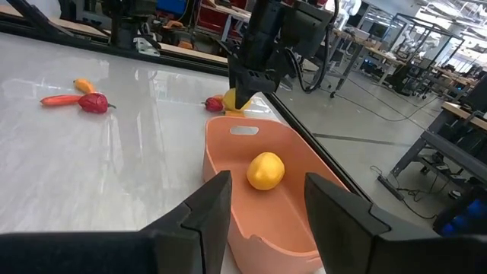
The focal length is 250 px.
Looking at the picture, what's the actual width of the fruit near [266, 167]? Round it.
It's about 5 cm across.
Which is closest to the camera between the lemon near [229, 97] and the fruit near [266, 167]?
That's the fruit.
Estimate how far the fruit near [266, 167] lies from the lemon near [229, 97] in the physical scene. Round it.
Estimated: 23 cm.
